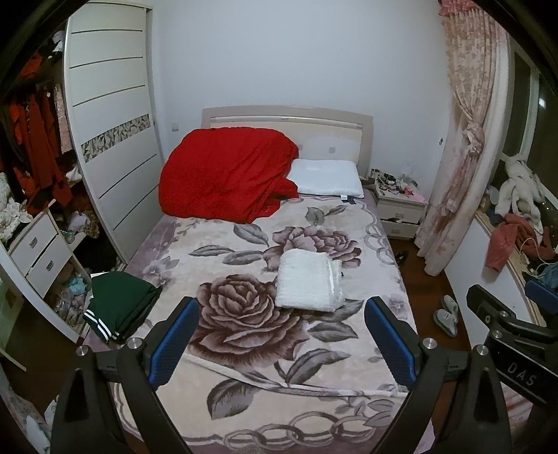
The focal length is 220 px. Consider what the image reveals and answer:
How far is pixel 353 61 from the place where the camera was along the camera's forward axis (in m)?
1.151

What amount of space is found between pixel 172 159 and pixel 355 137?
4.577 feet

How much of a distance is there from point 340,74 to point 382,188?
3.241ft

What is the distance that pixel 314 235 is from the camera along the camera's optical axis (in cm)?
114.1

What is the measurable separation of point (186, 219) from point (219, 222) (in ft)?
0.762

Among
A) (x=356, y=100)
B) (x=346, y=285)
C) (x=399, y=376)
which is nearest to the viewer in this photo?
(x=399, y=376)

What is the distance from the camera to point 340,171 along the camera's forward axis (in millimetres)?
1514

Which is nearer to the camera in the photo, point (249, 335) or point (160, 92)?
point (249, 335)

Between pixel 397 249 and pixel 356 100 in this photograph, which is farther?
pixel 397 249

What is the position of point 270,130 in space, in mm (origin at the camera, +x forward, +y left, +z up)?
(1407, 70, 756)

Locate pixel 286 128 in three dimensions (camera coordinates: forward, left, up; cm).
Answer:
(151.2, -5.5, 83.5)

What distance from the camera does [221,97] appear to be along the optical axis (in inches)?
57.25

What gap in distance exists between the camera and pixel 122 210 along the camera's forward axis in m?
1.375

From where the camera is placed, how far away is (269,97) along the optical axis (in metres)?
1.433

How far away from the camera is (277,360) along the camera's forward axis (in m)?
0.624

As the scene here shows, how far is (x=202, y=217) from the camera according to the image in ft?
4.010

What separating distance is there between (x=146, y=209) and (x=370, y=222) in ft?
6.095

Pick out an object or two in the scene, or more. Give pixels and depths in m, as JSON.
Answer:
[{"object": "folded white garment", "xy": [309, 285], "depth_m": 0.781}, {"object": "folded dark green garment", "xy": [120, 307], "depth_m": 0.630}, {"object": "floral blanket", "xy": [244, 367], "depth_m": 0.605}]
